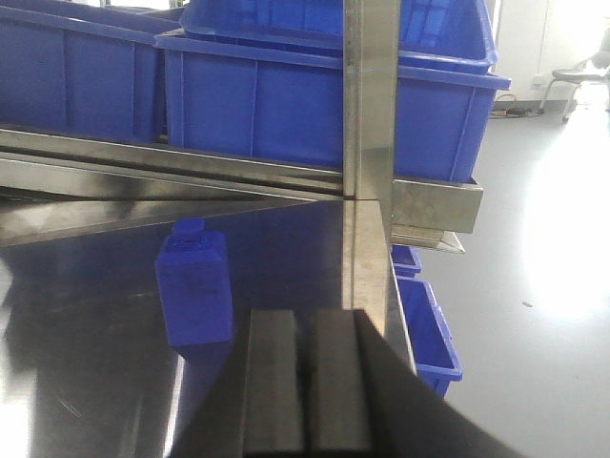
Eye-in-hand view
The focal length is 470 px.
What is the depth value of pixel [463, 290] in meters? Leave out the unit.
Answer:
1.816
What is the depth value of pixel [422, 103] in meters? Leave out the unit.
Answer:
0.619
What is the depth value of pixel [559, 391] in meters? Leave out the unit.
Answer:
1.332
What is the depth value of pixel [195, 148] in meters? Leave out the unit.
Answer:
0.667
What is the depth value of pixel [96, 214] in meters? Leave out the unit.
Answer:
0.585
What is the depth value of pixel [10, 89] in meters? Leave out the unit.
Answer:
0.691
